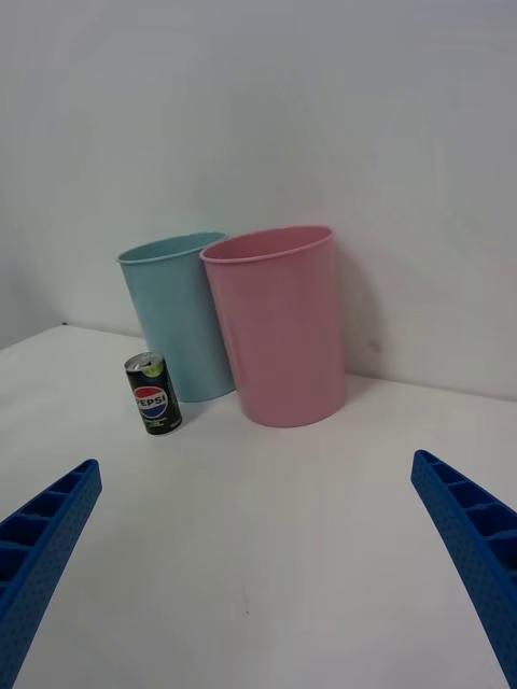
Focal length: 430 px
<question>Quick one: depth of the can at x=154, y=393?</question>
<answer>Approximately 547 mm.</answer>
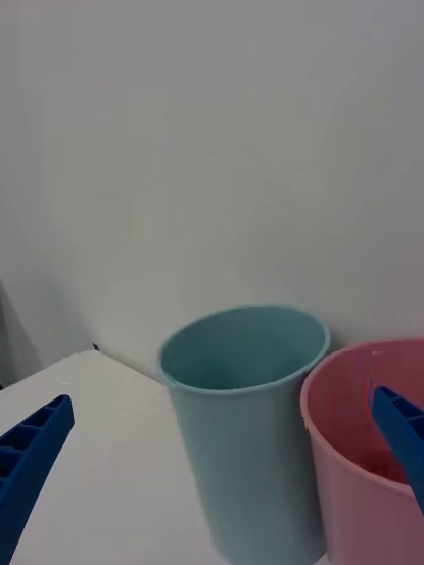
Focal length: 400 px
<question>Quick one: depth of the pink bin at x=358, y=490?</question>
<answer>Approximately 223 mm.</answer>
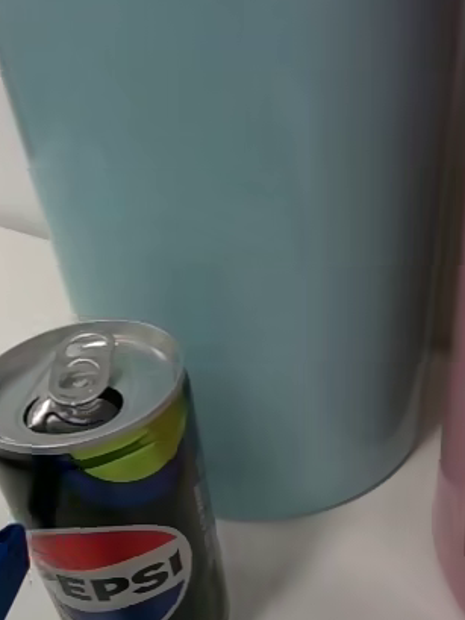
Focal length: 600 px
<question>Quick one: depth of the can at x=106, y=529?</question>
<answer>Approximately 135 mm.</answer>
